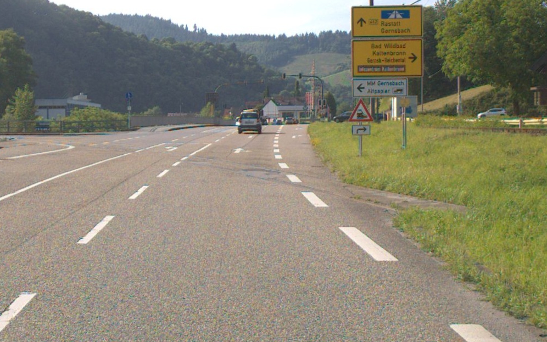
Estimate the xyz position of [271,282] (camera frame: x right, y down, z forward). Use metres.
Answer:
(-0.02, 0.94, 7.90)

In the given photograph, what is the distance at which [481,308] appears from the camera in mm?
7158

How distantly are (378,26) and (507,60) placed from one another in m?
50.6

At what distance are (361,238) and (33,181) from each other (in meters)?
9.23

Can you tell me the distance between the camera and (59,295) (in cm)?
719

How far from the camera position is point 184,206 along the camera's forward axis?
45.7ft

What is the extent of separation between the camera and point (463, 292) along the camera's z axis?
25.4ft

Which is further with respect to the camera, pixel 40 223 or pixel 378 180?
pixel 378 180

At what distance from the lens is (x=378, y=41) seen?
95.3ft

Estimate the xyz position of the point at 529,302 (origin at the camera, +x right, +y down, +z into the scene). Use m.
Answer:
(2.04, 1.00, 7.32)

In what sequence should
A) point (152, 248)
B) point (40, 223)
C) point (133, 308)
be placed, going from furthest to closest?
point (40, 223)
point (152, 248)
point (133, 308)

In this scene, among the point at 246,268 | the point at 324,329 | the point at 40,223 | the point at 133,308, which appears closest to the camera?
the point at 324,329

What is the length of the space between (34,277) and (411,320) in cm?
337

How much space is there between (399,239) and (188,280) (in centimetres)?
362

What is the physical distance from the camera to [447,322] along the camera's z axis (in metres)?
6.66

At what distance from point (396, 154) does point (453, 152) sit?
1.61 meters

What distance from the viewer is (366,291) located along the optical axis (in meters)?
7.62

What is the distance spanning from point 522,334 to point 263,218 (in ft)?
21.4

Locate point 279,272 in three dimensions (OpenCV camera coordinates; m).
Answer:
(0.05, 0.91, 8.48)

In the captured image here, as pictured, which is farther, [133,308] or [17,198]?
[17,198]

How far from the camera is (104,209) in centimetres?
1327

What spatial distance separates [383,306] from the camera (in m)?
7.14

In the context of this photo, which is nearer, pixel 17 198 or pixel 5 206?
pixel 5 206
